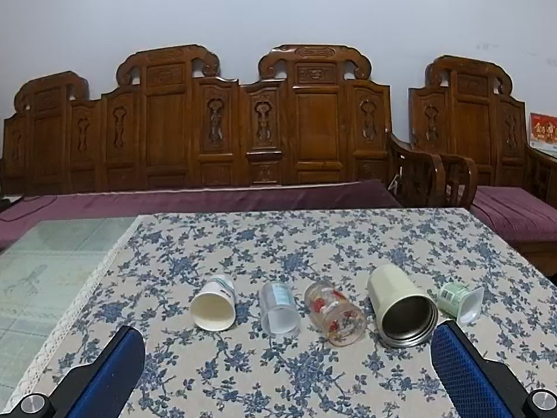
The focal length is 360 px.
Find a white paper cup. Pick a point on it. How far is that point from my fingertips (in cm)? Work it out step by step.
Where the fingertips would meet: pixel (288, 319), depth ≈ 13.1 cm
White paper cup: pixel (214, 303), depth ≈ 52.8 cm
Ahead = object depth - fingertip depth = 52.8 - 13.1 = 39.7 cm
Right of the fingertips ≈ -11.4 cm
Down from the fingertips ≈ 8.3 cm
Straight-line distance = sqrt(ahead^2 + right^2 + down^2) = sqrt(39.7^2 + (-11.4)^2 + 8.3^2) = 42.1 cm
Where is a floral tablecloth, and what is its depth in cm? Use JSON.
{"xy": [289, 412], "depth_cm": 39.4}
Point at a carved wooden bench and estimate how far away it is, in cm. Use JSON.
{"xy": [203, 145], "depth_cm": 159.7}
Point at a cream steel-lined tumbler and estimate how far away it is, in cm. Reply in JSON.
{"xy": [399, 313], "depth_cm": 50.3}
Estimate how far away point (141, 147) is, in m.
1.59
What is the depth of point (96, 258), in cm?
75.6
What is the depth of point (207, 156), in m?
1.60
